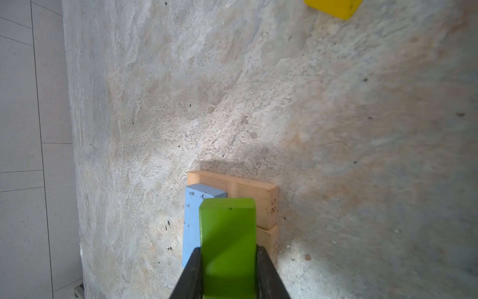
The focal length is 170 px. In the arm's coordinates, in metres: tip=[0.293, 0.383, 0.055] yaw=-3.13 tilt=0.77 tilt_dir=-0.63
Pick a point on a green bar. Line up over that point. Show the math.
Green bar: pixel (226, 216)
Where the gripper would land: (228, 257)
Gap right in the image: about 0.005 m
Gap up in the image: about 0.025 m
Image right, in the arm's axes = (cos(yaw), sin(yaw)) = (cos(-3.13), sin(-3.13)) = (-1.000, -0.012)
Image up, in the arm's axes = (-sin(yaw), cos(yaw)) = (0.012, -1.000)
Move = gap right * image right + gap up * image up = 0.005 * (-1.000, -0.012) + 0.025 * (0.012, -1.000) = (-0.005, -0.025) m
New position = tip + move = (0.293, 0.383) + (-0.005, -0.025) = (0.288, 0.358) m
Length of the move = sqrt((-0.005)^2 + (-0.025)^2) = 0.025 m
Lined up before moving (within 0.02 m)? 0.025 >= 0.02, so no
